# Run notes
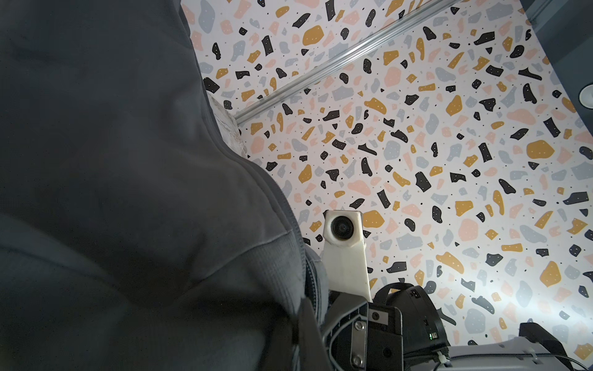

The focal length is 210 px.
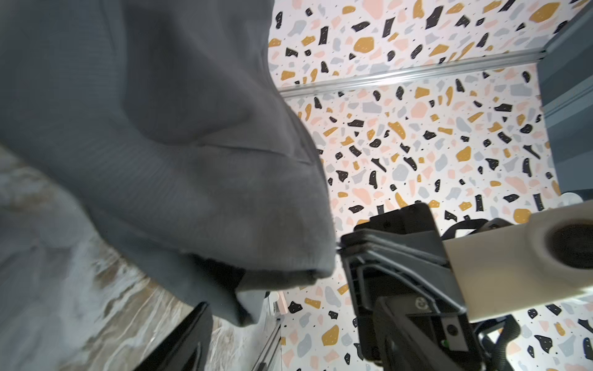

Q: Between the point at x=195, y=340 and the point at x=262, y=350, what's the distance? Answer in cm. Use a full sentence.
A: The distance of the point at x=195, y=340 from the point at x=262, y=350 is about 43.6 centimetres.
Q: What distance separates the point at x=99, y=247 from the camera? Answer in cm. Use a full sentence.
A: The point at x=99, y=247 lies at roughly 12.4 centimetres from the camera.
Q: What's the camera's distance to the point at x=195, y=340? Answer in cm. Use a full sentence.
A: From where the picture was taken, the point at x=195, y=340 is about 7.6 centimetres away.
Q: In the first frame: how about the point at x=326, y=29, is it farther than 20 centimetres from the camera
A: Yep.
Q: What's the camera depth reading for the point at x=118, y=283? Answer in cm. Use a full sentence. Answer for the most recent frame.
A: In camera coordinates, the point at x=118, y=283 has a depth of 13.4 centimetres.
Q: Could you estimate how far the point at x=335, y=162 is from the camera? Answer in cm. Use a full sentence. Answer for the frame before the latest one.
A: The depth at the point at x=335, y=162 is 69.7 centimetres.
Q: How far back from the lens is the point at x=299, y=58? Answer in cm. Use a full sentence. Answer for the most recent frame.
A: The range from the camera to the point at x=299, y=58 is 66.6 centimetres.
